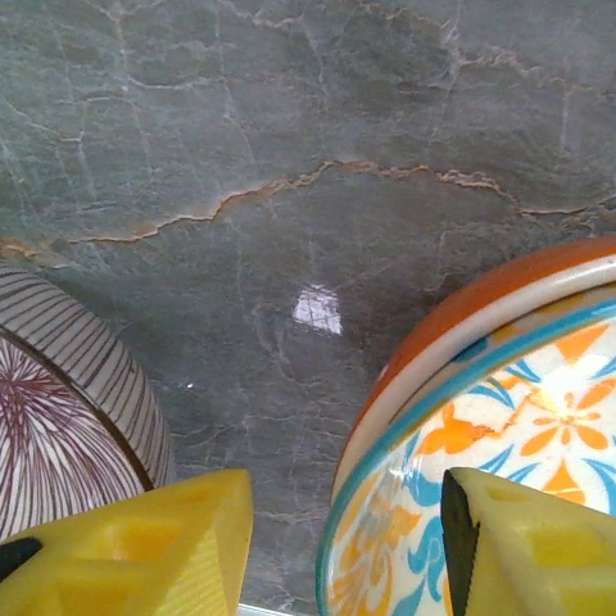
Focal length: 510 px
<question>Sighting down the gripper, is the orange bowl at [598, 385] within 40 mm of that line?
a) No
b) Yes</question>
<answer>a</answer>
<question>Teleop check — nudging the hand 70 mm forward, would it still be short of the pink-brown striped bowl at [7, 424]?
a) No
b) Yes</question>
<answer>a</answer>
<question>Work out how far the orange bowl at [598, 385] is from the camera's viewpoint.
a) 117 mm
b) 174 mm</question>
<answer>a</answer>
<question>Sideways move to line up with the pink-brown striped bowl at [7, 424], please.
a) right: 97 mm
b) left: 97 mm</question>
<answer>b</answer>
